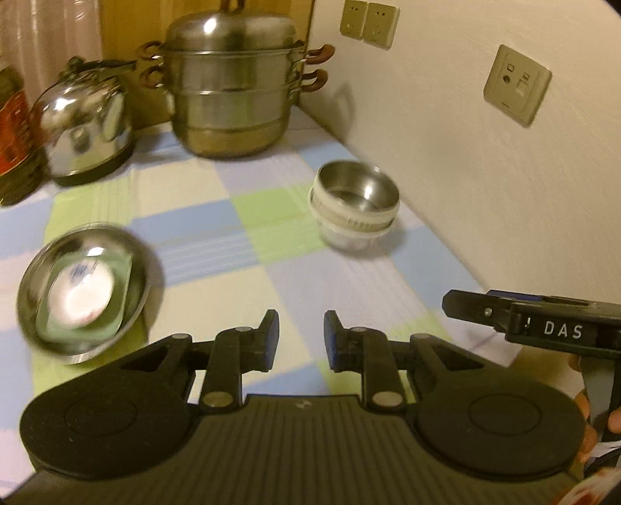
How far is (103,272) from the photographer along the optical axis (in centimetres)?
31.7

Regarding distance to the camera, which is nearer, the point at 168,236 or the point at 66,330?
the point at 66,330

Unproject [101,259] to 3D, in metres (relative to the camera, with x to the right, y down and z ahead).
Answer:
(-0.286, 0.019, 0.337)

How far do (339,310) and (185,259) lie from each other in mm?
214

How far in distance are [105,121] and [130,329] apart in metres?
0.364

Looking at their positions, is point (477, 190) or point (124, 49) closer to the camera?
point (477, 190)

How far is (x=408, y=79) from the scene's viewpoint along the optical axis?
1.412 feet

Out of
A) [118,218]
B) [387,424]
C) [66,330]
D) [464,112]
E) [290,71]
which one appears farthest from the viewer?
[290,71]

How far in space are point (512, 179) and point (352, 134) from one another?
378 millimetres

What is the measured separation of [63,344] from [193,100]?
430 millimetres

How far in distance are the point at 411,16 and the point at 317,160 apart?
0.350 meters

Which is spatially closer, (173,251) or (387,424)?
(387,424)

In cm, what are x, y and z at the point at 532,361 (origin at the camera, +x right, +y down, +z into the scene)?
(34.9, 17.6, 31.6)

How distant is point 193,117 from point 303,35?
1.363ft

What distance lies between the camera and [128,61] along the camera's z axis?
466 millimetres

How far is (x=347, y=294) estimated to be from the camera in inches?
14.57

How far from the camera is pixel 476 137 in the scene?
35.5cm

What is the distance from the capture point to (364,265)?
0.407 m

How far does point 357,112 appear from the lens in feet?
1.902

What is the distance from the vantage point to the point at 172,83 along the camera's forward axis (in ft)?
1.405

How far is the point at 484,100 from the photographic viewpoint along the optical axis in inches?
12.59

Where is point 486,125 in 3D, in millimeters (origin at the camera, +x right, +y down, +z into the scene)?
(261, -174, 334)

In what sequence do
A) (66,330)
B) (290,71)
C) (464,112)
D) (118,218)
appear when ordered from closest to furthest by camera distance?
(66,330) < (464,112) < (118,218) < (290,71)
